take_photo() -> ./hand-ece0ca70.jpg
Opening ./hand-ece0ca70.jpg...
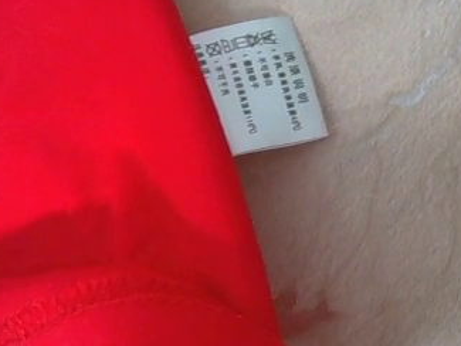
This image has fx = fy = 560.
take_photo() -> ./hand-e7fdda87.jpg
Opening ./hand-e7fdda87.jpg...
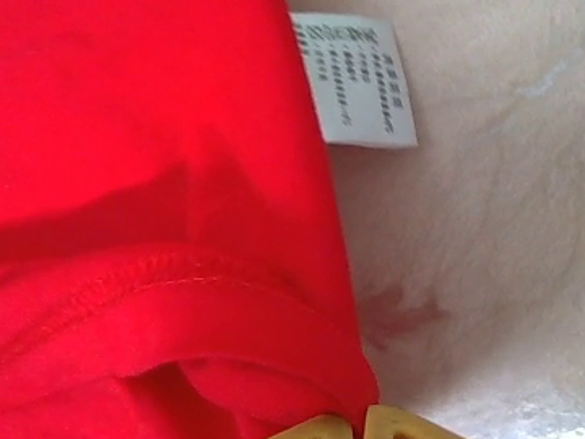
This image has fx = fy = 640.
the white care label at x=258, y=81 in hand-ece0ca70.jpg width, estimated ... 1 inch
